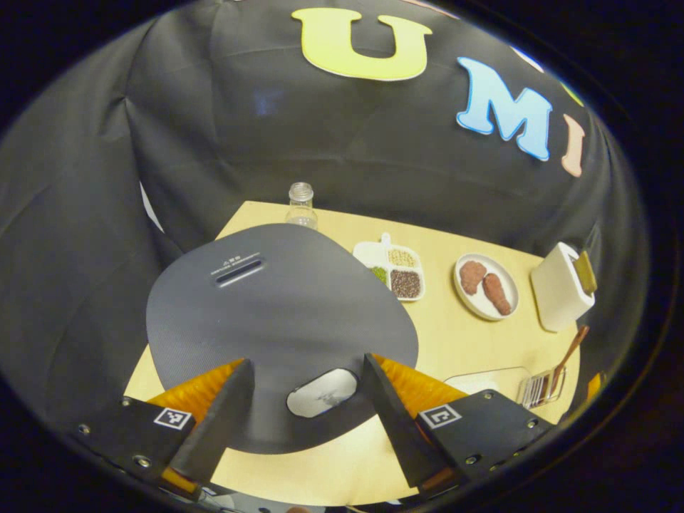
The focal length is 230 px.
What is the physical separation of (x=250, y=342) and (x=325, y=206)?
2.045 ft

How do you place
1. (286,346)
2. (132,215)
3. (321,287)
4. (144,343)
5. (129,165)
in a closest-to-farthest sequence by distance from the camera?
(286,346) < (321,287) < (129,165) < (132,215) < (144,343)

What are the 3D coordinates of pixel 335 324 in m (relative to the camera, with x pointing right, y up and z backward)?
(-0.005, -0.074, -0.210)

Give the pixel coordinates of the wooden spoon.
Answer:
(573, 346)

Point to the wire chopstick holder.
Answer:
(540, 388)

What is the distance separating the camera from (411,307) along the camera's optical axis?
493 mm

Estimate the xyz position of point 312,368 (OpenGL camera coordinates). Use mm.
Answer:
(-22, -109, -174)

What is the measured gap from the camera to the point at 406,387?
10.6 centimetres

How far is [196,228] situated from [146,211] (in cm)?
24.1

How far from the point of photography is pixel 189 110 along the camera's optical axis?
440mm

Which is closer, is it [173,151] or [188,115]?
[188,115]

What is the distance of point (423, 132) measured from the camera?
0.527 metres

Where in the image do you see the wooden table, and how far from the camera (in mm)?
(456, 342), 434 mm

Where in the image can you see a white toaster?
(561, 287)

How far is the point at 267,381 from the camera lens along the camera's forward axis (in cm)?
15.8

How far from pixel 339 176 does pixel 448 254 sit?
429 millimetres

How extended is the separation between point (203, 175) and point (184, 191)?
0.376ft

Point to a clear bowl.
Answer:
[488, 379]

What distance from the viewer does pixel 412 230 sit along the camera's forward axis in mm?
721

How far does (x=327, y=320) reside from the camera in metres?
0.211

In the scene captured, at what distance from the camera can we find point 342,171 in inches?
25.26

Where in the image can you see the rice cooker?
(278, 335)

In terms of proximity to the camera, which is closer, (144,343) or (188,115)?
(188,115)
